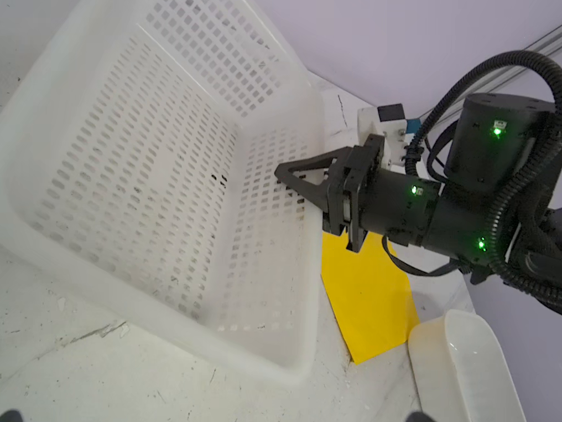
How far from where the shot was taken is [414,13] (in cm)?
69.9

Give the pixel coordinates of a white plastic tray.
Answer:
[467, 399]

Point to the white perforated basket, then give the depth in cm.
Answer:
(145, 169), 36.5 cm

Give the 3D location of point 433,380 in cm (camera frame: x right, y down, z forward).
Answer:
(19.6, 21.1, 53.3)

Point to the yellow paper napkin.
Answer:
(367, 297)

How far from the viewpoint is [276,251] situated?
369 mm

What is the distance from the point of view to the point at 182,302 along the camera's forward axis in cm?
34.5

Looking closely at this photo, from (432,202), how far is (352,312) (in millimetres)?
231

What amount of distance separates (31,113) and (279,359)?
0.228 metres

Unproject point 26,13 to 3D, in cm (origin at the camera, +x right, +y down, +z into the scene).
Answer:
(-25.8, -18.8, 34.5)

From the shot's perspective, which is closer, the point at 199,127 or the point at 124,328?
the point at 124,328

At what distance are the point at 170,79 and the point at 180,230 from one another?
0.174 meters

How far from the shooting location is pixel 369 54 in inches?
29.78

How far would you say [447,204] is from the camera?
1.079ft

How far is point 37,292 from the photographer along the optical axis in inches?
10.29

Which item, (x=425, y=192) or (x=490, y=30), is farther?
(x=490, y=30)

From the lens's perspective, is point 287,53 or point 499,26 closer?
point 287,53

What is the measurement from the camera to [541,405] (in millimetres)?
757

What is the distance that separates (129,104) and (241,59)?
148mm

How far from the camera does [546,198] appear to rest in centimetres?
30.6
